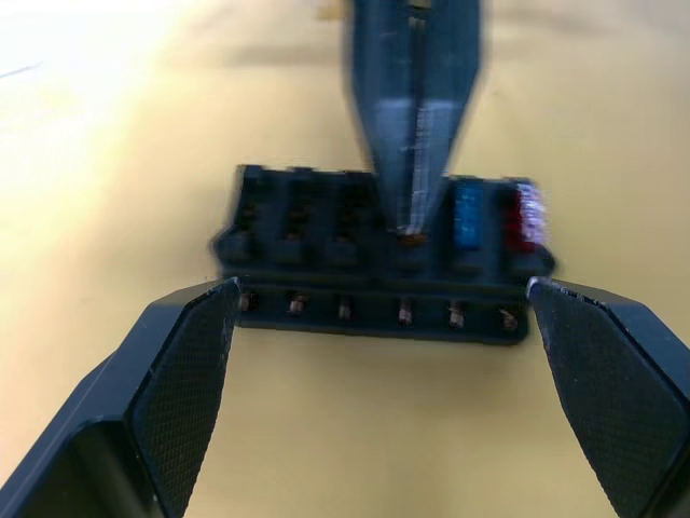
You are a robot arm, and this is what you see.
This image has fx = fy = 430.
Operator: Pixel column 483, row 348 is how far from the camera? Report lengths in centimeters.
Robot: about 13.2 cm
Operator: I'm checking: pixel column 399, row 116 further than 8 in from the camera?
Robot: no
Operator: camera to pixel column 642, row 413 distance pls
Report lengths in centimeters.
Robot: about 6.4 cm
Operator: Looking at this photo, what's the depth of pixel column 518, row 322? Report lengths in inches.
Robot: about 4.9 in
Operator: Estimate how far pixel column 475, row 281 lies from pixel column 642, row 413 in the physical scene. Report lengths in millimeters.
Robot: about 56 mm
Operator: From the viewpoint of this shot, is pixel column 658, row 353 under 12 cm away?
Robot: yes
